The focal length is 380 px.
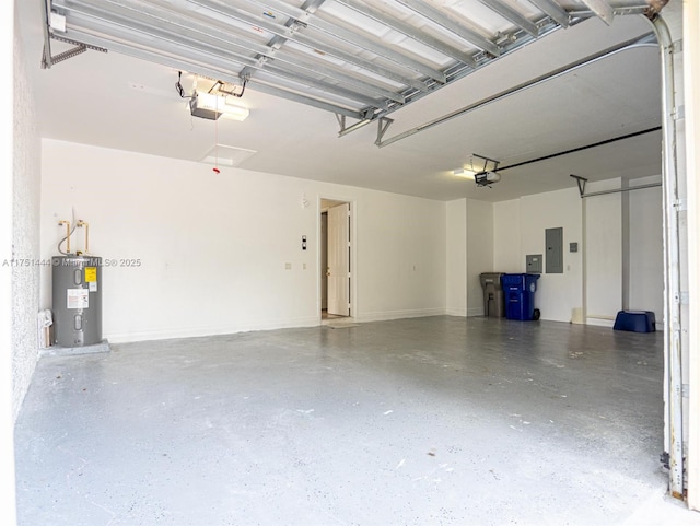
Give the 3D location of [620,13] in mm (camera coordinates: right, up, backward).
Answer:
(1497, 1379, -2123)

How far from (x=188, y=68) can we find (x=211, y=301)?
4.09 meters

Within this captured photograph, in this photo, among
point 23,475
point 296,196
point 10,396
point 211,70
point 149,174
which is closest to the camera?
point 10,396

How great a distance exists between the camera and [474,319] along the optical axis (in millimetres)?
8367

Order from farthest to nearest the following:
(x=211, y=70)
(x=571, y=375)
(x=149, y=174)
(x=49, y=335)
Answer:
(x=149, y=174) > (x=49, y=335) > (x=571, y=375) > (x=211, y=70)

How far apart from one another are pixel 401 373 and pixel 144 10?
3.58 metres

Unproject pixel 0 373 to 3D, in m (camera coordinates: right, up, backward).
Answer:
(-1.22, -0.39, -1.34)

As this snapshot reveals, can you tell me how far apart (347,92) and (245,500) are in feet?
10.1

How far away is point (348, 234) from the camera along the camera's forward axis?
8023 millimetres

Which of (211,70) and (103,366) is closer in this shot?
(211,70)

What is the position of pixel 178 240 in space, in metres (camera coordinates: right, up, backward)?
(-2.68, 0.36, -6.02)

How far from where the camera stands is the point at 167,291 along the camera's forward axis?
5902mm

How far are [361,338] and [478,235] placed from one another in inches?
185

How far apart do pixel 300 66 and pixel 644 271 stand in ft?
24.7

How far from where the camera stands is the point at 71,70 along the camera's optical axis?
3318 mm

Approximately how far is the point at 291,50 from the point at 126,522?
301 cm

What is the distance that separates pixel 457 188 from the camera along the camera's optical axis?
8062mm

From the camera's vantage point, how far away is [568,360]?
449cm

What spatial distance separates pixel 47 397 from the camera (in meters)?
3.19

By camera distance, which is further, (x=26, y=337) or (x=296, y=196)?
(x=296, y=196)

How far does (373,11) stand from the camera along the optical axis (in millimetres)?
2320

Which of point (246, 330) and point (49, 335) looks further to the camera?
point (246, 330)

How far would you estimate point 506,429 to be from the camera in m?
2.58
